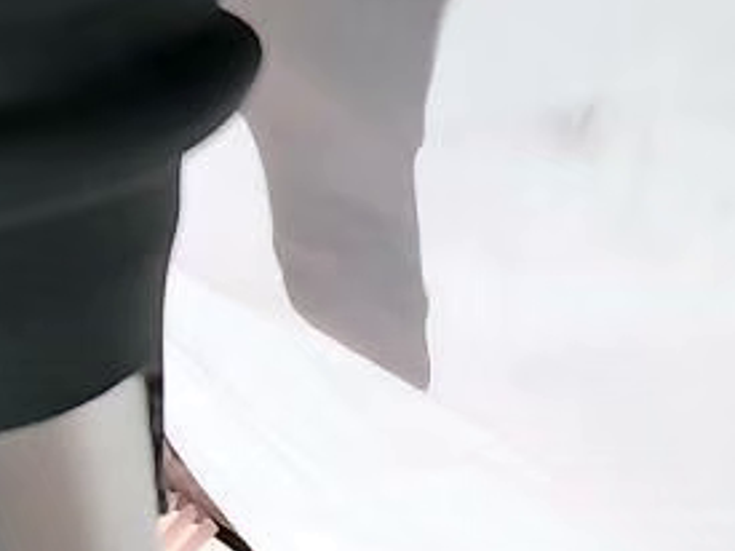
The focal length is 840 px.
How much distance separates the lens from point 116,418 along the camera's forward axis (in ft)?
0.360

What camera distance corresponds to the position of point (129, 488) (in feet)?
0.381

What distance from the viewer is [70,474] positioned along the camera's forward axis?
4.26 inches

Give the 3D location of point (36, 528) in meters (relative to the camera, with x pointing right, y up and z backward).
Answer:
(-0.043, -0.033, -0.109)

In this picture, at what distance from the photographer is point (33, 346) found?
0.320 feet

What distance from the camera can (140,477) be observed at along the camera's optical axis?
118 mm

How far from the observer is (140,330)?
4.20 inches

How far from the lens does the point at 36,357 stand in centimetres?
9.8

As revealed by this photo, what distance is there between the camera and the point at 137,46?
0.085 metres

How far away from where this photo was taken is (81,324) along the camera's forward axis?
99mm

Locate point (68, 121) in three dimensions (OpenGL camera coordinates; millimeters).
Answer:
(-29, 15, -83)

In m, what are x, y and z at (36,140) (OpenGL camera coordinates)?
(-0.032, 0.013, -0.082)
